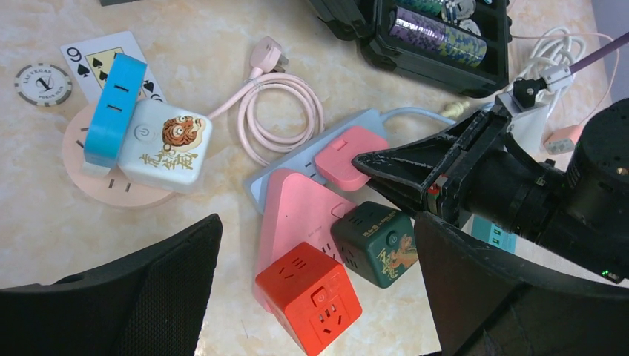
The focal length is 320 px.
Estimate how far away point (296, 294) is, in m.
0.242
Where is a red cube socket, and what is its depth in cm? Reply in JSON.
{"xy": [310, 297], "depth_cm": 24.4}
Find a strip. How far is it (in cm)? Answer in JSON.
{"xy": [261, 187], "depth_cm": 31.6}
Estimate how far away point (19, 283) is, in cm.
25.6
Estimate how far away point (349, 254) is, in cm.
30.0
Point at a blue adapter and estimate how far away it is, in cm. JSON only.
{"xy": [113, 110], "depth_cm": 17.6}
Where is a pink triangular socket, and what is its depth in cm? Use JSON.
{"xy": [297, 215], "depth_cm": 29.9}
